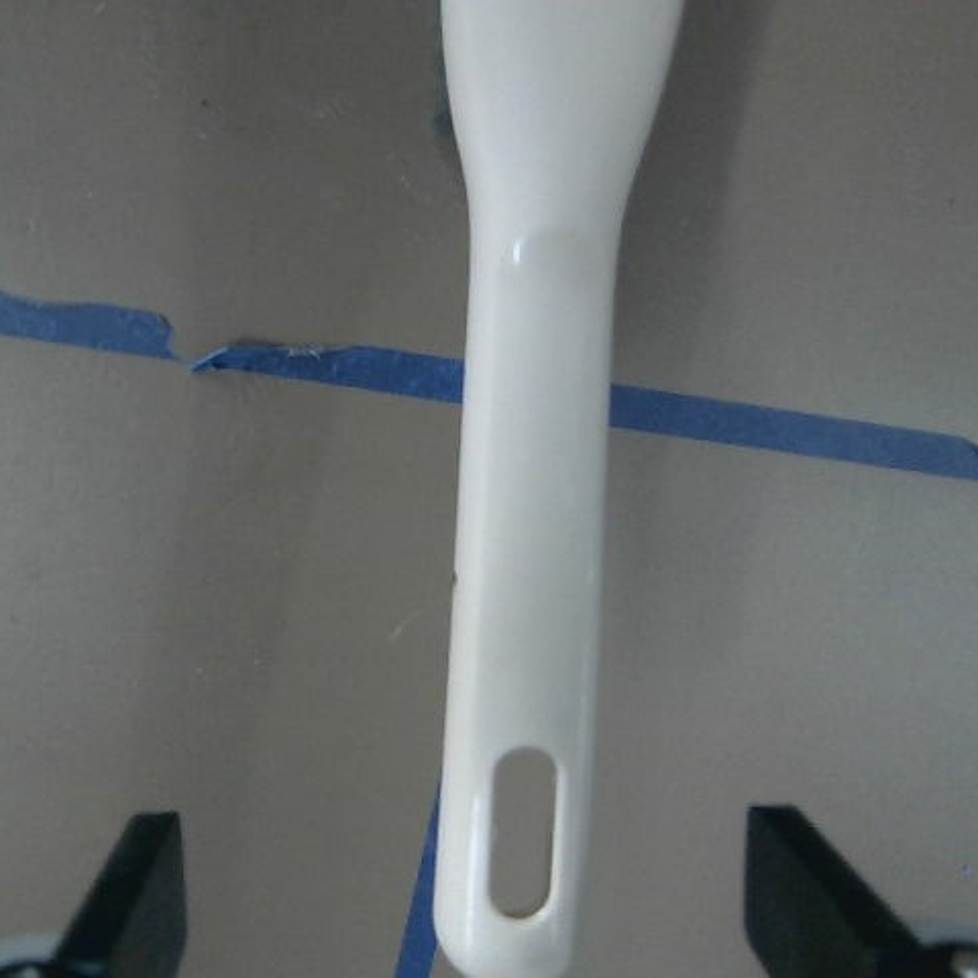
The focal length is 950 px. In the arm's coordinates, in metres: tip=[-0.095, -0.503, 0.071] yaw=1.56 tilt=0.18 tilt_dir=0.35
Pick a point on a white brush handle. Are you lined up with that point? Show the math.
White brush handle: pixel (555, 82)
Spot straight below the gripper: (459, 833)
Offset right in the picture ≈ 0.016 m
Offset up in the picture ≈ 0.119 m
Picture right, in the arm's axes = (cos(yaw), sin(yaw)) = (cos(1.56), sin(1.56)) = (0.011, 1.000)
Picture up, in the arm's axes = (-sin(yaw), cos(yaw)) = (-1.000, 0.011)
Move = offset right · picture right + offset up · picture up = 0.016 · (0.011, 1.000) + 0.119 · (-1.000, 0.011) = (-0.119, 0.017) m
New position = tip + move = (-0.095, -0.503) + (-0.119, 0.017) = (-0.214, -0.486) m
Length of the move = √((-0.119)² + 0.017²) = 0.120 m
Lined up (within 0.02 m)? 0.120 ≥ 0.02, so no
